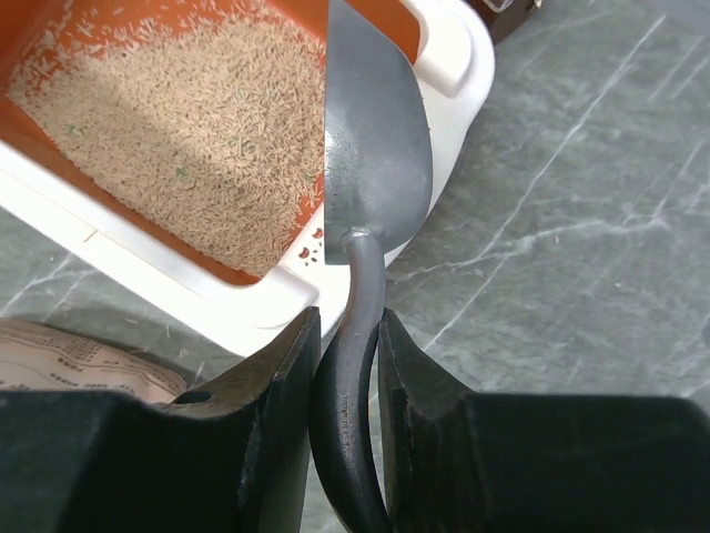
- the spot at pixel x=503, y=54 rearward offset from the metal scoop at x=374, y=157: 275 mm.
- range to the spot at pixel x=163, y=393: 306 mm.
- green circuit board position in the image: Can't see any green circuit board.
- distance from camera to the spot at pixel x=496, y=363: 411 mm.
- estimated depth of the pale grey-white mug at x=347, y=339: Not in view.
